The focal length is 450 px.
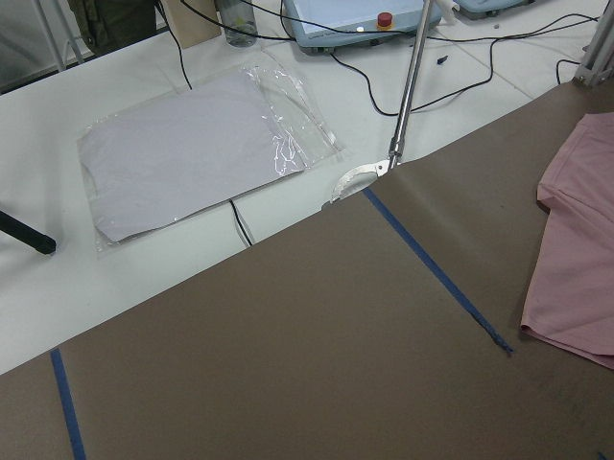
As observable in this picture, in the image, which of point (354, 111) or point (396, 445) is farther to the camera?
point (354, 111)

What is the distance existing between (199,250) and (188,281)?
0.15 metres

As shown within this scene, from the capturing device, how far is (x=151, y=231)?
690 millimetres

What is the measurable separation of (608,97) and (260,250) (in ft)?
1.75

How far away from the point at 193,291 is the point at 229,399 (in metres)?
0.13

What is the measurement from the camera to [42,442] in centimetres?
42.9

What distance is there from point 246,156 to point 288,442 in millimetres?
480

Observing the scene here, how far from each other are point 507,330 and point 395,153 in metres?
0.34

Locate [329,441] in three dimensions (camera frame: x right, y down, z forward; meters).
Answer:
(0.020, 0.192, 0.410)

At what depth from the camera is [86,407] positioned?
0.45 metres

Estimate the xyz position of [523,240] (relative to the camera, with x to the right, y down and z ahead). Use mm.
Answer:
(247, 9, 510)

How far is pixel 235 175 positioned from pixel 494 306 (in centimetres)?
44.6

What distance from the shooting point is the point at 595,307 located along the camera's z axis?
0.46 m

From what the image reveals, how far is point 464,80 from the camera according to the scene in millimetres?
829

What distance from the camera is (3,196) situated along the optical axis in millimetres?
755

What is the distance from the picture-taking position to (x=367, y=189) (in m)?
0.57

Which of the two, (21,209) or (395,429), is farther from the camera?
(21,209)

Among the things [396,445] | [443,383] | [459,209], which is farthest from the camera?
[459,209]

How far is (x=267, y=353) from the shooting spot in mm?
461

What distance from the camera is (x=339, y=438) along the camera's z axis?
0.41m

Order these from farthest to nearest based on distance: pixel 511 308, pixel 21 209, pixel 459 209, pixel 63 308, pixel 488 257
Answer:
pixel 21 209 > pixel 63 308 > pixel 459 209 > pixel 488 257 > pixel 511 308

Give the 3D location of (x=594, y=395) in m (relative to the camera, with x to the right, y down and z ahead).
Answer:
(0.267, 0.152, 0.413)

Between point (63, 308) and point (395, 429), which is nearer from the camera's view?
point (395, 429)
